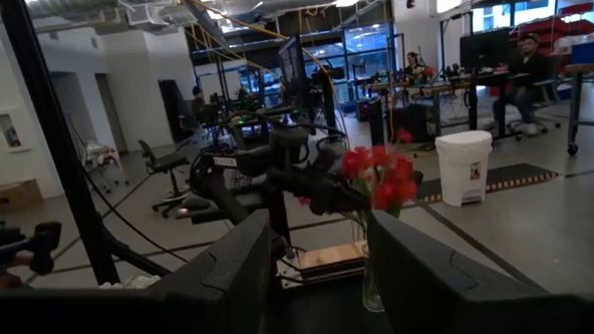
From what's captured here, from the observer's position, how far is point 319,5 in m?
5.719

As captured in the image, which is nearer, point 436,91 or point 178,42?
point 436,91

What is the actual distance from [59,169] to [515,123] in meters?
5.751

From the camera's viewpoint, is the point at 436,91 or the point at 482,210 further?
the point at 436,91

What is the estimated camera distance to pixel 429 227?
272.6cm

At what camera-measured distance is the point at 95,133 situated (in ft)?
18.389

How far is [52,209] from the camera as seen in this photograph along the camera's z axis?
14.502ft

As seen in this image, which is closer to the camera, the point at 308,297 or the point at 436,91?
the point at 308,297

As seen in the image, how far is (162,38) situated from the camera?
5.743m

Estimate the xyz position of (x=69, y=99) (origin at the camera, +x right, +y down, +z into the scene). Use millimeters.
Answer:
(-3807, -1127, 5323)

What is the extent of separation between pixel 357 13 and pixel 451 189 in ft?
13.455

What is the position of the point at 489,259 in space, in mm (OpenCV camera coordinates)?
(1302, 625, 2207)

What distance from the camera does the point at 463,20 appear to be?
18.537ft

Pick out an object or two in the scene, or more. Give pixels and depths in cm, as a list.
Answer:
- white bin (466,165): 286.9 cm

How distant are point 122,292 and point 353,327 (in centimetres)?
72.4

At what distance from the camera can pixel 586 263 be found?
6.712 feet

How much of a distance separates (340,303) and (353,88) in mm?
5482

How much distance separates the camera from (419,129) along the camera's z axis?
519.5cm
